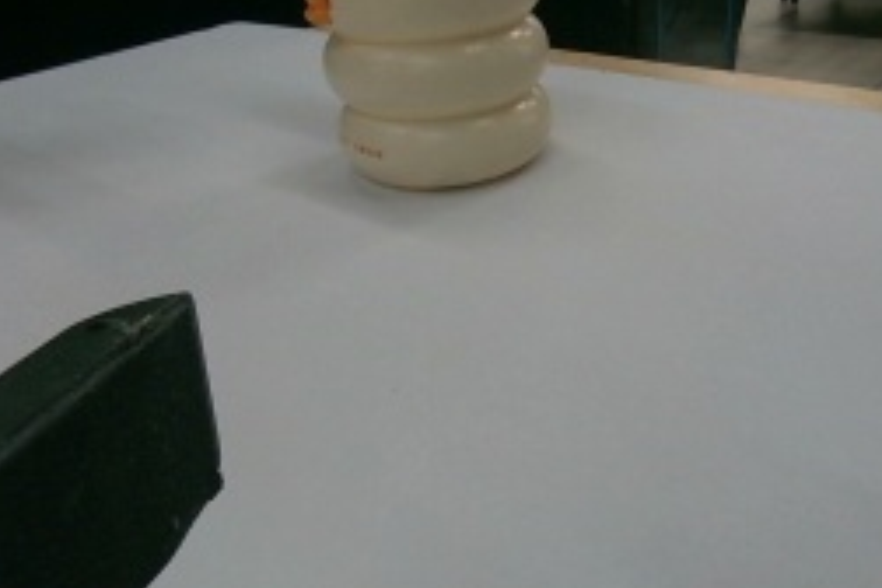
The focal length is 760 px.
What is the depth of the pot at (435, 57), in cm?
32.9
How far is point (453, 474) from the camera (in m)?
0.197
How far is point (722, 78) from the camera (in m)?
0.530
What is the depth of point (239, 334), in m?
0.260
